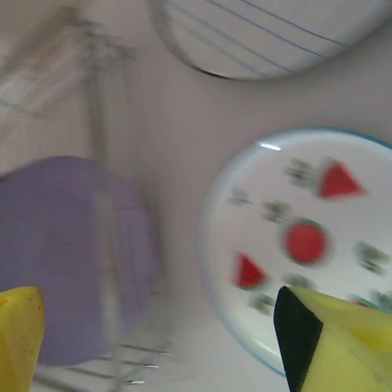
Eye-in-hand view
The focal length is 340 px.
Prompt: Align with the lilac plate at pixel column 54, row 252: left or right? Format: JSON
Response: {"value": "left"}

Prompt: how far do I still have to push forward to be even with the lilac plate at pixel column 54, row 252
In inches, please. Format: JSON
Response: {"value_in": 7.2}

